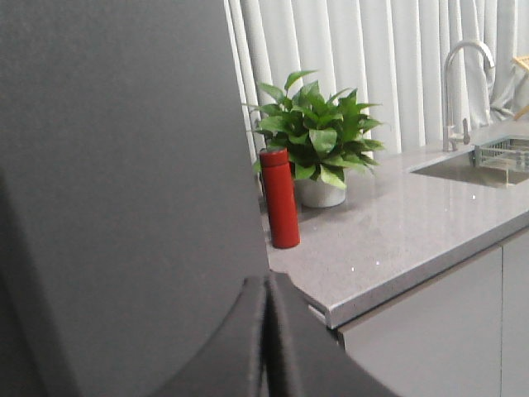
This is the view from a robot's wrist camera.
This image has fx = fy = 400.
### For this photo, is the door or the red bottle closer to the camera?
the door

### Need to know how long the red bottle is before moving on. In cm, please. Roughly is fine.
approx. 24 centimeters

### Where along the depth axis is the plant, counting from the camera in cm? Roughly is fine.
approx. 107 centimeters

### What's the actual width across the red bottle in cm? Roughly is fine.
approx. 7 centimeters

### What distance is the counter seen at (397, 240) from the camera at in cm? Roughly is fine.
approx. 93 centimeters

### How far do you reckon the red bottle seen at (280, 199) is from the counter in cm? Roughly is fine.
approx. 28 centimeters

